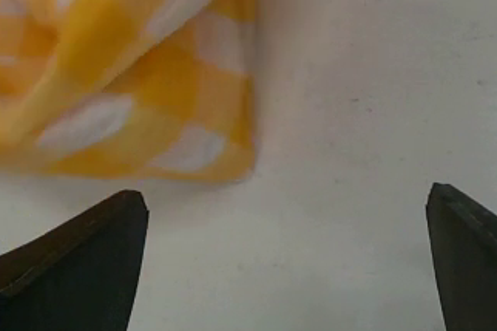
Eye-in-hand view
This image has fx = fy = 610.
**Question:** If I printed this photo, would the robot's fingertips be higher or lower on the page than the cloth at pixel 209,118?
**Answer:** lower

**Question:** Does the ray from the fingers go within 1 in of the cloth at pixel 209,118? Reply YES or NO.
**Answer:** NO

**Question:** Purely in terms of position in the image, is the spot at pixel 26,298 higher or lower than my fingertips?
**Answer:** lower

